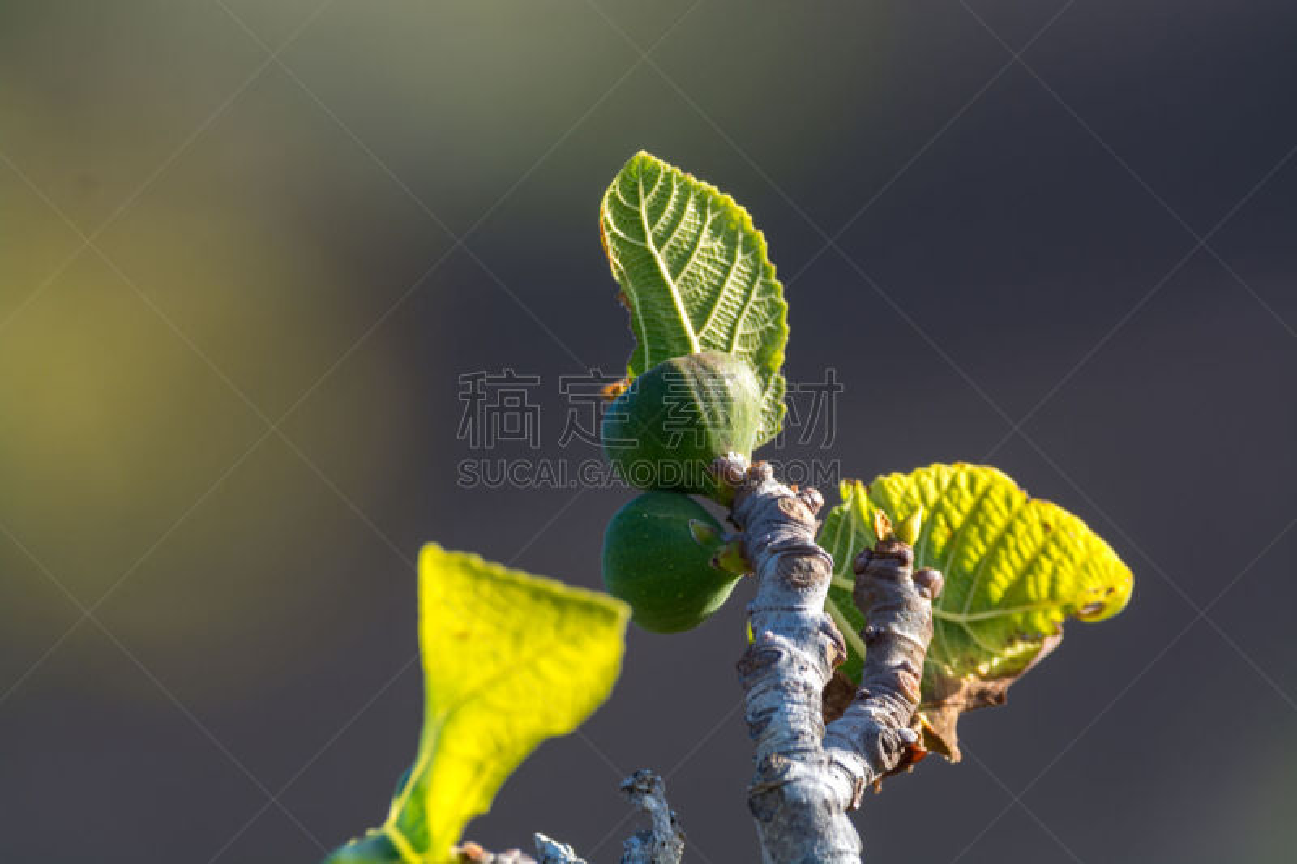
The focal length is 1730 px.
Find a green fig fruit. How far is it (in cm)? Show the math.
Location: (683, 422)
Opposite edges: (613, 466), (756, 378)
Size in pixels = sqrt((756 - 613)^2 + (466 - 378)^2) = 168 px
Actual size: about 2.5 cm
Distance = focal length * actual size / size in pixels = 1730 * 2.5 / 168 = 25.7 cm
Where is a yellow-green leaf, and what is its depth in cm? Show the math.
Location: (983, 579)
Opposite edges: (824, 524), (1112, 615)
Size in pixels = sqrt((1112 - 824)^2 + (615 - 524)^2) = 302 px
Actual size: about 4.5 cm
Distance = focal length * actual size / size in pixels = 1730 * 4.5 / 302 = 25.8 cm
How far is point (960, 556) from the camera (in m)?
0.262
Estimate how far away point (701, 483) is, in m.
0.264
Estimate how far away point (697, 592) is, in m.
0.265
